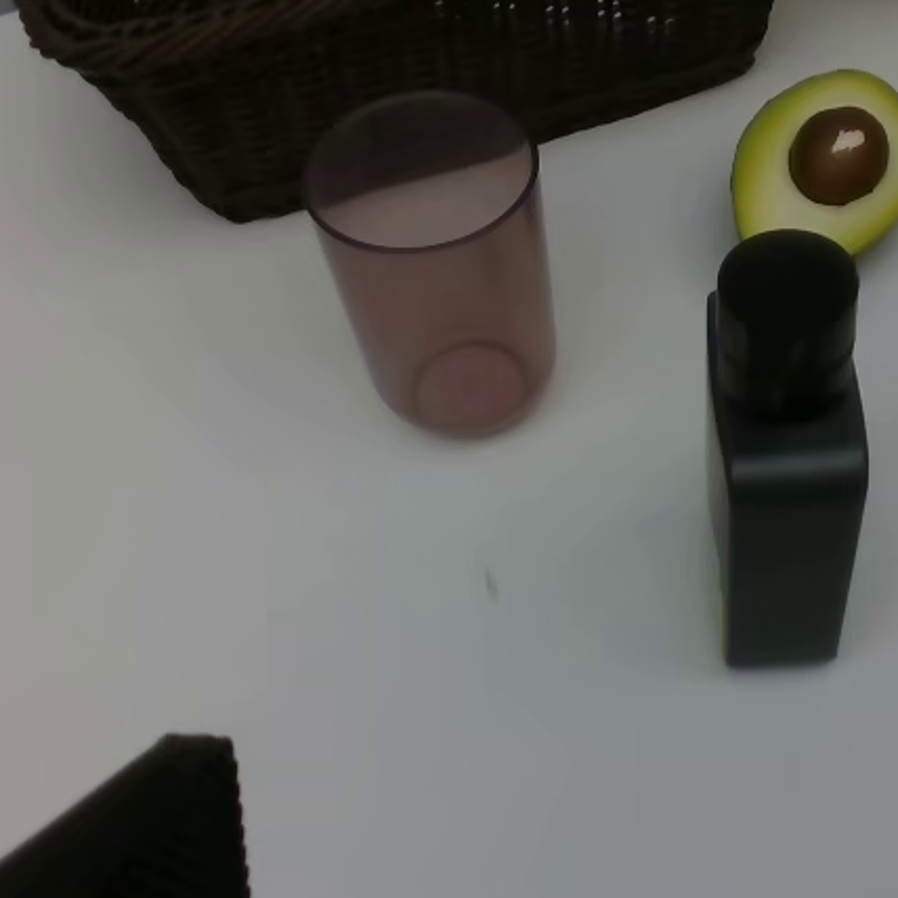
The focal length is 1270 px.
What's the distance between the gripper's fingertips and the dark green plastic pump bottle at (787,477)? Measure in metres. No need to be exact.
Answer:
0.17 metres
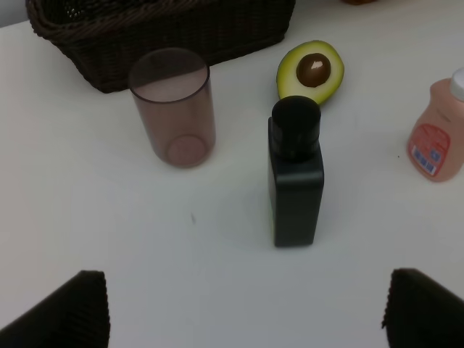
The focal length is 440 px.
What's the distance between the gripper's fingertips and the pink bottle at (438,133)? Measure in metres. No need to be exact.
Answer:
0.31 metres
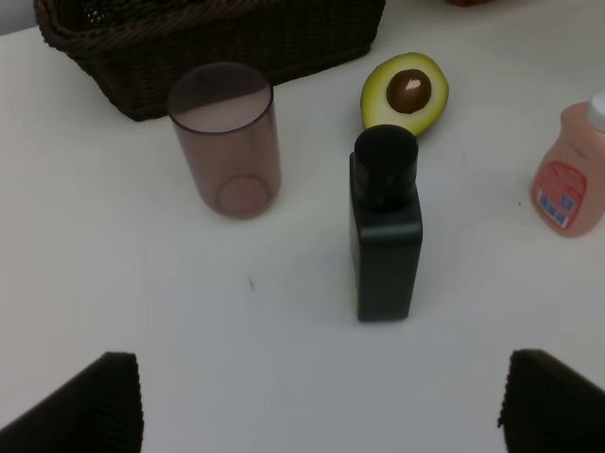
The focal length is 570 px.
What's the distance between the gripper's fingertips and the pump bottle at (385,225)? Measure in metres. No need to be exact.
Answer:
0.18 metres
